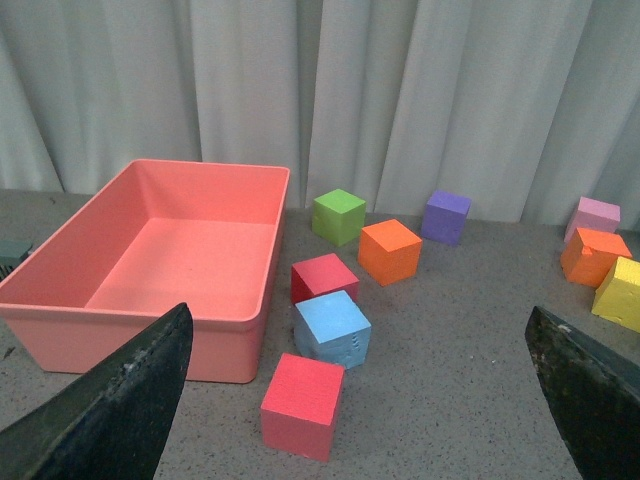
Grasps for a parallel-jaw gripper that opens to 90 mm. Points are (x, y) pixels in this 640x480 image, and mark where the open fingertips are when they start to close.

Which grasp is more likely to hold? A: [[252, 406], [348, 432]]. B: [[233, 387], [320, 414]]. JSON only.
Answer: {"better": "A", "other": "finger_hits_object"}

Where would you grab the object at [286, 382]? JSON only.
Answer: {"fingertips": [[254, 405], [348, 425]]}

